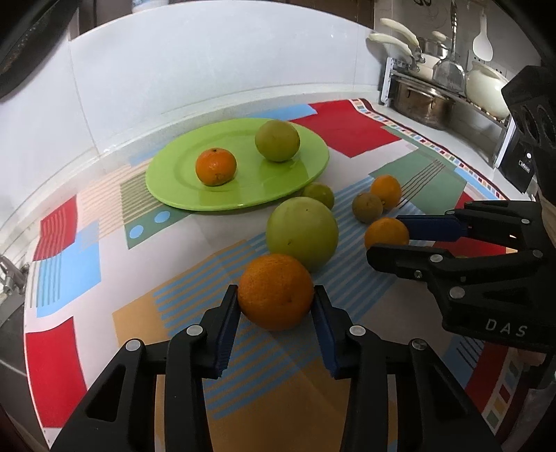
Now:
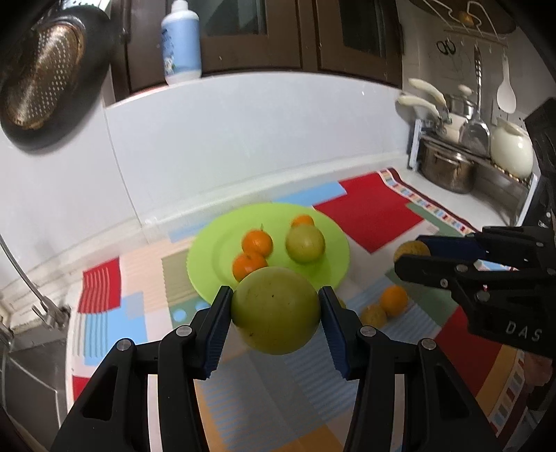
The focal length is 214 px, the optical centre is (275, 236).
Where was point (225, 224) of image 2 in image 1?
[189, 140]
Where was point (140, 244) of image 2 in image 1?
[98, 176]
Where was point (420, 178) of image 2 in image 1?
[393, 111]
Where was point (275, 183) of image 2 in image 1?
[241, 102]
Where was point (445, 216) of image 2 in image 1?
[422, 140]
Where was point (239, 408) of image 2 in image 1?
hidden
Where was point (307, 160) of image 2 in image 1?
[275, 82]
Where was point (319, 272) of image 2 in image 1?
[296, 168]
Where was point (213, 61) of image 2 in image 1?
out of view
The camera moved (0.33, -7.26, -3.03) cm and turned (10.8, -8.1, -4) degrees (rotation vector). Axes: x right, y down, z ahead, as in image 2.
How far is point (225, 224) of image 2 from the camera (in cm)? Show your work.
Same point in image 1: (189, 140)
Lens distortion: too large to triangulate
Depth by eye ≈ 33.5 cm
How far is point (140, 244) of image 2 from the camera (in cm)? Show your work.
Same point in image 1: (98, 176)
Lens distortion: too large to triangulate
Depth by eye ≈ 30.7 cm
